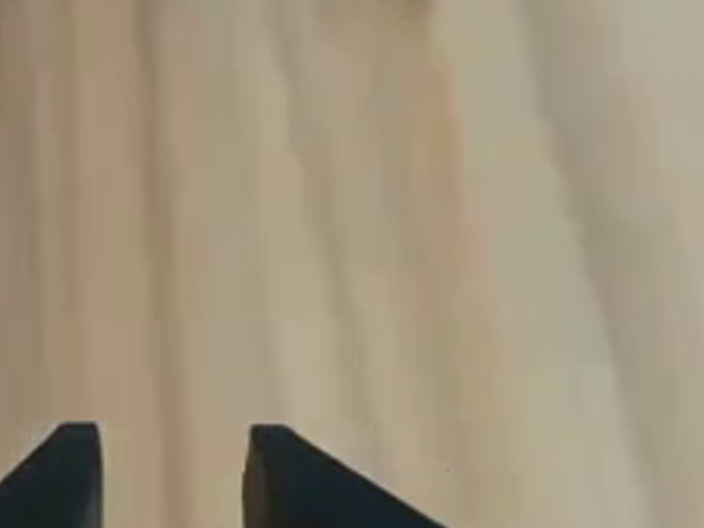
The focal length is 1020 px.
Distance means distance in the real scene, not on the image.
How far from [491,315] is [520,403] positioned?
0.019 metres

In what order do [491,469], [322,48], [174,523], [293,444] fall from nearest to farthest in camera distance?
1. [293,444]
2. [174,523]
3. [491,469]
4. [322,48]

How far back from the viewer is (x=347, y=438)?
0.672 ft

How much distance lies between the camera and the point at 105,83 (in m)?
0.216

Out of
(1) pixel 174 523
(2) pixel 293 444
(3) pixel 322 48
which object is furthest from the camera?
(3) pixel 322 48

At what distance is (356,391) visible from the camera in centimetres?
20.9

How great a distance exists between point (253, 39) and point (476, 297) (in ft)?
0.242

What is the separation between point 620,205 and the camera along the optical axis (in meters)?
0.243

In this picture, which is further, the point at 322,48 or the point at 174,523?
the point at 322,48

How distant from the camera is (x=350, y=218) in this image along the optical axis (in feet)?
0.729

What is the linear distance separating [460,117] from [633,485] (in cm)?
8.4

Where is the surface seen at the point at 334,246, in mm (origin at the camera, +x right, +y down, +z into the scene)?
(-4, -4, 219)

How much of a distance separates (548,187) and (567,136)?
0.014m

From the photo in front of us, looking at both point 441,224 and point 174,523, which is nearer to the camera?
point 174,523

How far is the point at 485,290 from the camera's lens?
225mm

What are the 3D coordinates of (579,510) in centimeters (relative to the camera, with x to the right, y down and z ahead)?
(4.2, 4.8, 21.4)

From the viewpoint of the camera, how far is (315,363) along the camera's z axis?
20.8 cm

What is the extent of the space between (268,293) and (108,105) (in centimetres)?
5.3

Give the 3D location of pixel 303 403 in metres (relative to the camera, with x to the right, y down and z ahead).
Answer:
(-0.010, 0.027, 0.205)

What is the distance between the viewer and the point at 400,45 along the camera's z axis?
242 millimetres

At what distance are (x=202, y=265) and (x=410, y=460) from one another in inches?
2.20

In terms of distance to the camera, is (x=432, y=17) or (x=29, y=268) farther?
(x=432, y=17)

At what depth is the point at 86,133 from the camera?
8.30 inches
